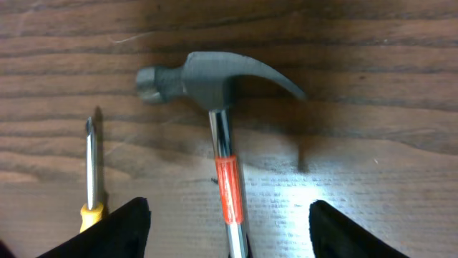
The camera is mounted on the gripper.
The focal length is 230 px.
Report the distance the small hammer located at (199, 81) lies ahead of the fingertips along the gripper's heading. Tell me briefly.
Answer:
About 18 millimeters.
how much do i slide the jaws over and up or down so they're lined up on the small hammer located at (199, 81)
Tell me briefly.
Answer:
11 millimeters left and 49 millimeters up.
